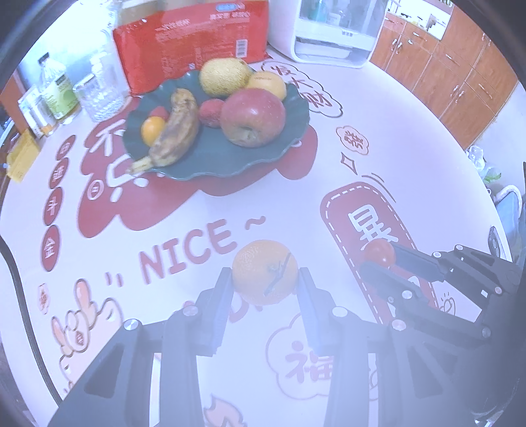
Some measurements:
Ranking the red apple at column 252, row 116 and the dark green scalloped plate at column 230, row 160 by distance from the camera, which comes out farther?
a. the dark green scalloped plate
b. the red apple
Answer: a.
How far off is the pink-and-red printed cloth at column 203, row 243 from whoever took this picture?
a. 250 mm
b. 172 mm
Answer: b.
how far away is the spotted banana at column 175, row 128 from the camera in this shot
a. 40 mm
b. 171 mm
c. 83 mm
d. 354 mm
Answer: b.
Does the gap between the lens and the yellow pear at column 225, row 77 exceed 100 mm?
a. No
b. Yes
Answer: b.
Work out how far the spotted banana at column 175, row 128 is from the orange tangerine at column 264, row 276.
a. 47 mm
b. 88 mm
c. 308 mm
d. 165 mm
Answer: d.
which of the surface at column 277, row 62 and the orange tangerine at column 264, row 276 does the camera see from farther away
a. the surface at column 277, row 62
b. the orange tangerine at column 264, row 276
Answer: a.
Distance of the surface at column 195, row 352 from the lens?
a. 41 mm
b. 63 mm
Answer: b.
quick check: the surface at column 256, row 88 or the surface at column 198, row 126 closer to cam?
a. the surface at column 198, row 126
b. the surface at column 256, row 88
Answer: b.
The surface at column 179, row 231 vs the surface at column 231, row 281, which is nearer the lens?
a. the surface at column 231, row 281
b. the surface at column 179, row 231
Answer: a.
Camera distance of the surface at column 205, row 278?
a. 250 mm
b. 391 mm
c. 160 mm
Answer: c.
